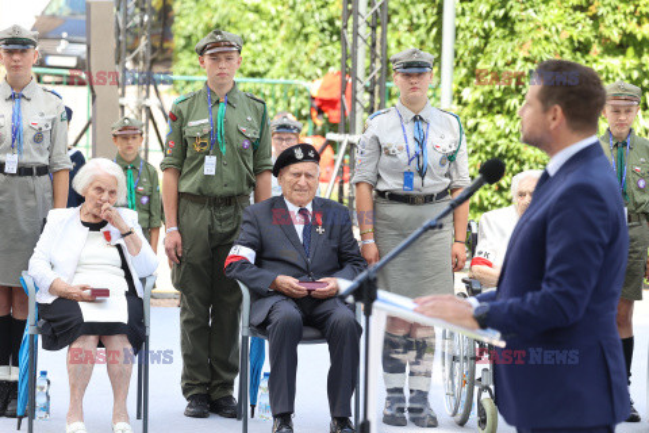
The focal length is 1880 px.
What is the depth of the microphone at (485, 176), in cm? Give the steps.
Edges: (447, 214), (501, 160)
Physical size across the line of sight ~ 22.2 cm
Apparent size = sqrt((501 - 447)**2 + (214 - 160)**2) = 76 px
Distance from the camera = focal length * physical size / apparent size = 1880 * 22.2 / 76 = 549.2 cm
